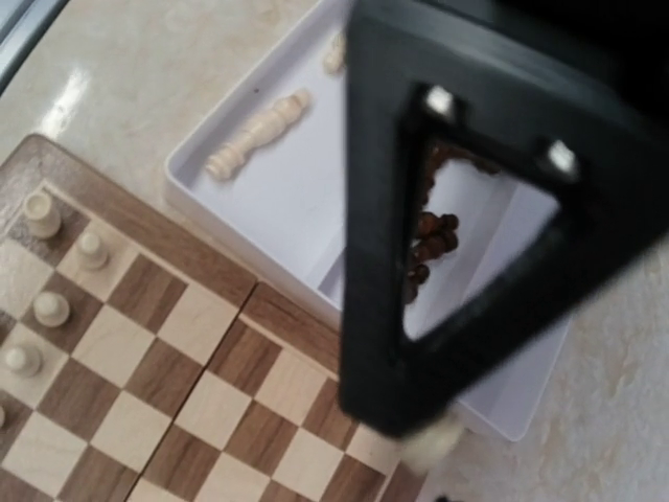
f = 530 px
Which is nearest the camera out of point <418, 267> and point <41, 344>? point <41, 344>
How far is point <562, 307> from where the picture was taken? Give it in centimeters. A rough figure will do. 8
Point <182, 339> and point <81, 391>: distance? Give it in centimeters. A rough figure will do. 6
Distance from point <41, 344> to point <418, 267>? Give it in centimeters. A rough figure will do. 22
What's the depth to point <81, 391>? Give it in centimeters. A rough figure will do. 23
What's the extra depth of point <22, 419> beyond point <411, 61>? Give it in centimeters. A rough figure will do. 14
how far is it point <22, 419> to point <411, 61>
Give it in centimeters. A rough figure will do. 24
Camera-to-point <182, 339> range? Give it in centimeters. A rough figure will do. 26
